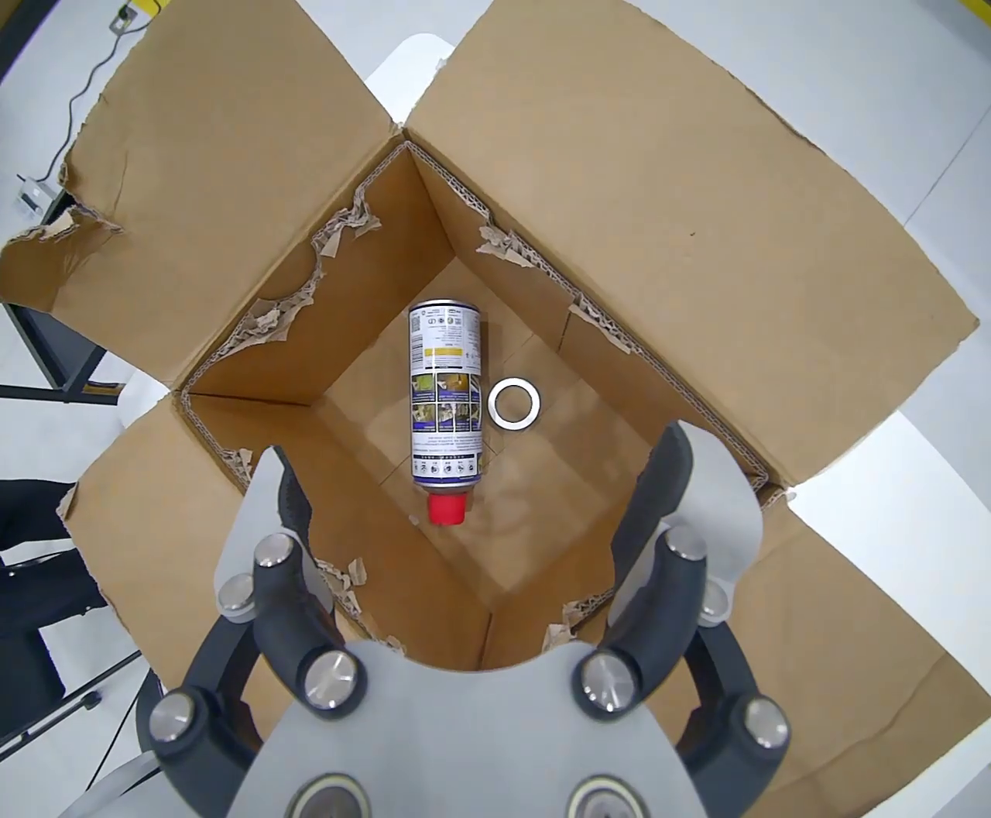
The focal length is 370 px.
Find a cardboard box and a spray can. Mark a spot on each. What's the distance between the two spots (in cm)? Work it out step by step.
Cardboard box: pixel (660, 195), depth ≈ 18.8 cm
Spray can: pixel (444, 394), depth ≈ 31.7 cm
Offset across the image ≈ 16.2 cm
Depth offset = 31.7 - 18.8 = 12.9 cm
Straight-line distance = sqrt(offset across the image^2 + depth offset^2) = sqrt(16.2^2 + 12.9^2) = 20.7 cm
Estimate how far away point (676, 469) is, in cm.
8.6
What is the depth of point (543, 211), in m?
0.205
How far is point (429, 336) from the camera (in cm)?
31.8
